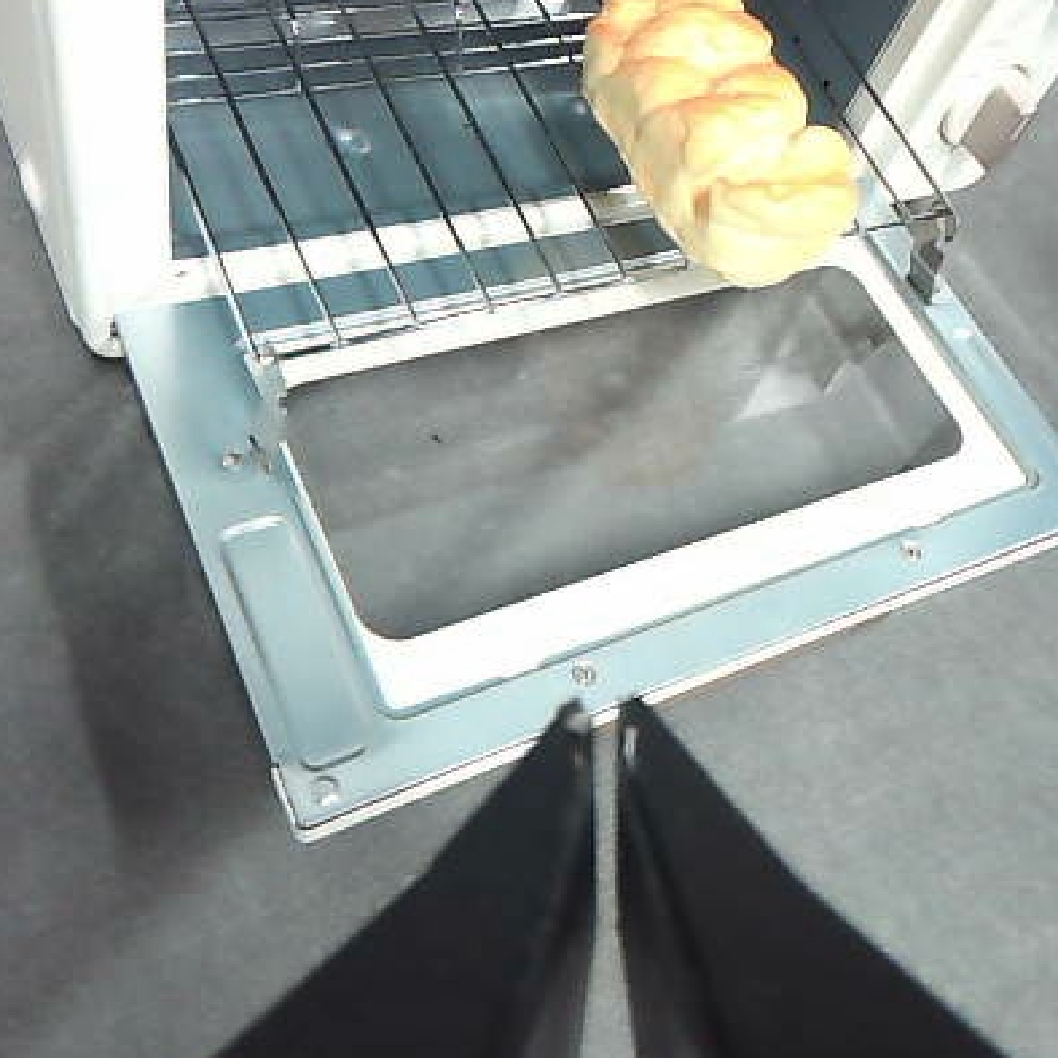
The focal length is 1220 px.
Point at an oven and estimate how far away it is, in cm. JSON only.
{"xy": [508, 468], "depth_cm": 41.2}
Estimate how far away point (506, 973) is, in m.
0.07
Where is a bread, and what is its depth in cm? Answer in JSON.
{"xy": [753, 186], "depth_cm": 35.0}
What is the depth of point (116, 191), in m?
0.31
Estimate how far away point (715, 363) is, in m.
0.46
